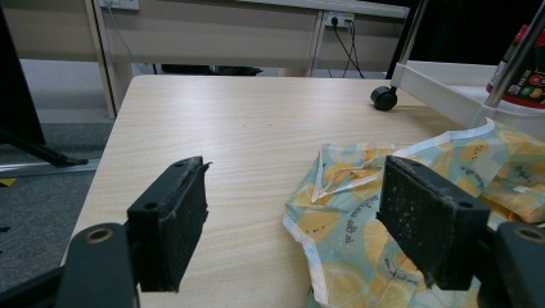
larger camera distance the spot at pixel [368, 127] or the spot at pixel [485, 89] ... the spot at pixel [485, 89]
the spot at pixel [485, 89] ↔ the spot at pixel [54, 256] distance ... 1228 millimetres
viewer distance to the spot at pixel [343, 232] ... 168 millimetres
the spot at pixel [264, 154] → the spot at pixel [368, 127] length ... 180 millimetres
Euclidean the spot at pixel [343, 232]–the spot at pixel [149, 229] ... 128 millimetres
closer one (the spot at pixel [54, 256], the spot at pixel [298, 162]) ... the spot at pixel [298, 162]
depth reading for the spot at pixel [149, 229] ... 67 millimetres
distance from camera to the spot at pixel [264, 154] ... 311 millimetres
